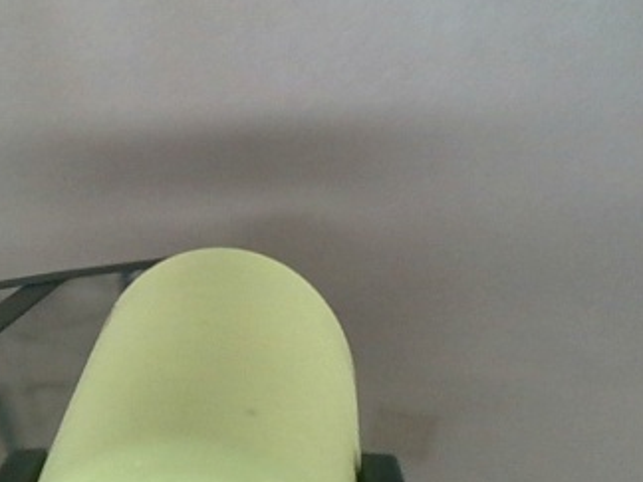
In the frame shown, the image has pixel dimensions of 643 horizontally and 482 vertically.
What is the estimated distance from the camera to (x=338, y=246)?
1.153 feet

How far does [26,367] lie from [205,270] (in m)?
0.223

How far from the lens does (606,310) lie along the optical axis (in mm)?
355

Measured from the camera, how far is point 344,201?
1.137 feet

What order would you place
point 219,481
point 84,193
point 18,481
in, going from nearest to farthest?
point 219,481 → point 18,481 → point 84,193

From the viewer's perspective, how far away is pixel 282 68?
1.095 feet

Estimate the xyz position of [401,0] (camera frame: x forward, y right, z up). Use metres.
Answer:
(0.326, 0.034, 0.102)

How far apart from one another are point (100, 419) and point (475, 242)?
9.57 inches

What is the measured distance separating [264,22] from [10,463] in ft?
0.764

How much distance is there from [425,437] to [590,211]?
129 millimetres

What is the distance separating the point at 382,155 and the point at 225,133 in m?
0.070

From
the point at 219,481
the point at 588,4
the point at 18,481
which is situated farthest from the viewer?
the point at 588,4

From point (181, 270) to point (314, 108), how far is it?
0.165m

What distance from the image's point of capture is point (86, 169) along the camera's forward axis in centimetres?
34.6

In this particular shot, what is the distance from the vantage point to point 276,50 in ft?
1.090

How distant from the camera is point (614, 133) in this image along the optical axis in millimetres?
337

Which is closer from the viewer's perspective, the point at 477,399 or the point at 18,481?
the point at 18,481

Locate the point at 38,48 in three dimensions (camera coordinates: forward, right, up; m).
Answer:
(0.334, -0.128, 0.087)

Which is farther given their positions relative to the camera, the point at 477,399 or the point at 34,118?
the point at 477,399

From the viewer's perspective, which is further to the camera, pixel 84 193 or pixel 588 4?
pixel 84 193

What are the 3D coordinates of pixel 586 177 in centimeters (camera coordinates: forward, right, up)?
(34.1, 11.4, 2.8)

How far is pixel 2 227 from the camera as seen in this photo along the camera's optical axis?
35.4cm

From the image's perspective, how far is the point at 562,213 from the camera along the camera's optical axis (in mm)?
345
